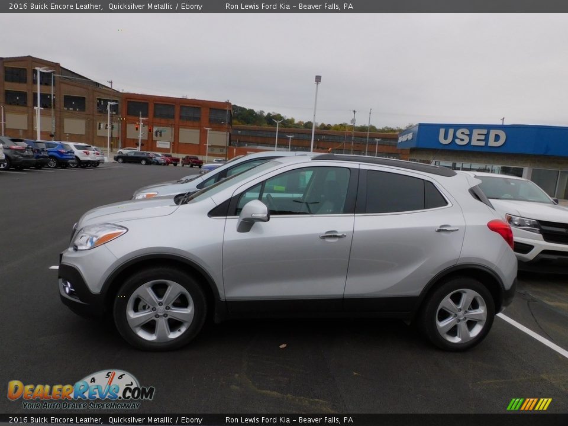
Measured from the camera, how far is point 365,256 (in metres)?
3.64

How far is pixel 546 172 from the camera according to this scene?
74.7ft

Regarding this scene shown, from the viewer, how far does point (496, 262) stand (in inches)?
150

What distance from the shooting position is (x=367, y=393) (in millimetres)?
3131

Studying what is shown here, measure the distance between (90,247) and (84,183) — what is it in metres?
16.4

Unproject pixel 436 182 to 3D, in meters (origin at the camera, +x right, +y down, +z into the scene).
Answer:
(1.47, -0.29, 3.97)

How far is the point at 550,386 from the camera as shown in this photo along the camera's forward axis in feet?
11.2

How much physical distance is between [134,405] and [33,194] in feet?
39.8

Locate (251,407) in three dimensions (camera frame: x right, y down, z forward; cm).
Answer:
(-23, 137, 289)

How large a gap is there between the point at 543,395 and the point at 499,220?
4.96 ft

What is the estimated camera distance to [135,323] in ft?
11.4

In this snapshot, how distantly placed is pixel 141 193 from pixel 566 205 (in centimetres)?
2047

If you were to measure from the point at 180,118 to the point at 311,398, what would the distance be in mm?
81865

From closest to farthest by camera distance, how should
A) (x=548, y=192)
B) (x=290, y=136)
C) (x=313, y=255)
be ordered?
(x=313, y=255), (x=548, y=192), (x=290, y=136)

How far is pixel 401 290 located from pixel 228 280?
61.6 inches

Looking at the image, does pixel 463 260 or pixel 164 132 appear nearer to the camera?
pixel 463 260

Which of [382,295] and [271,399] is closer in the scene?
[271,399]

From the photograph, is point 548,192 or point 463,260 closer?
point 463,260

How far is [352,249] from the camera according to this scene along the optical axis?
11.8 feet

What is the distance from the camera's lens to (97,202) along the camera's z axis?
12359mm

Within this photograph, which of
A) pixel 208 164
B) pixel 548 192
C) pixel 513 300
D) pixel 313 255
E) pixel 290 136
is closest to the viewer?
pixel 313 255

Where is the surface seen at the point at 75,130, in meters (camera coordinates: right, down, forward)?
(-38.24, -15.13, 75.38)

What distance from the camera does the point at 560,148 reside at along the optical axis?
71.1 ft
